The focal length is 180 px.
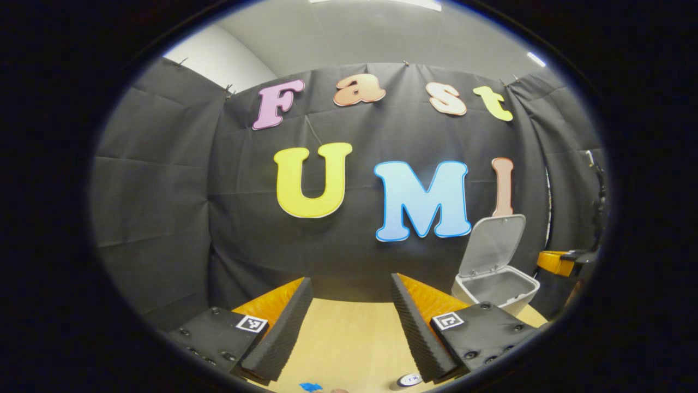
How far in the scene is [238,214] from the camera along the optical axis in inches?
28.88

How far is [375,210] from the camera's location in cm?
59.9

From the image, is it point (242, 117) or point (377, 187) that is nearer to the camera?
point (377, 187)

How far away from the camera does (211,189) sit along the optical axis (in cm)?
76.1

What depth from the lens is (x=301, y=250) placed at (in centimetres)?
66.4

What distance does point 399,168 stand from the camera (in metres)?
0.571

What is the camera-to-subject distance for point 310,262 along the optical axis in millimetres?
658

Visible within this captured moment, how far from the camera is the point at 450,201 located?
518 mm

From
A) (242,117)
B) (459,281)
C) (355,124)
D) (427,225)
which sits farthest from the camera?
(242,117)

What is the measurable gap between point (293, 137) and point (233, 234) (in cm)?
62.6

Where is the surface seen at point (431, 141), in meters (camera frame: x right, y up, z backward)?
(0.302, 0.241, -0.553)

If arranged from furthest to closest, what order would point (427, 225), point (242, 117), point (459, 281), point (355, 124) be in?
point (242, 117) → point (355, 124) → point (427, 225) → point (459, 281)

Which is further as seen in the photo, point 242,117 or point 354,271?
point 242,117

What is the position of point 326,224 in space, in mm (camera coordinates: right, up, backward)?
(-79, -104, -642)

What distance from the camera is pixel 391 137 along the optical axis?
23.41 inches

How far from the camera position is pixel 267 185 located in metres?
0.704

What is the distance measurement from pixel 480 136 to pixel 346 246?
714 mm

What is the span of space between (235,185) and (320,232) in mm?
524

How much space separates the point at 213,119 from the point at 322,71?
736 millimetres

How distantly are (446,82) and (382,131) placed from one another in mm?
497

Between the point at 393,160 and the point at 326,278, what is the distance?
58.1 centimetres

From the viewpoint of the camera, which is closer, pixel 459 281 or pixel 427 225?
pixel 459 281

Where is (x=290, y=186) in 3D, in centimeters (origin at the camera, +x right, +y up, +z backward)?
(-22.7, 6.1, -66.4)
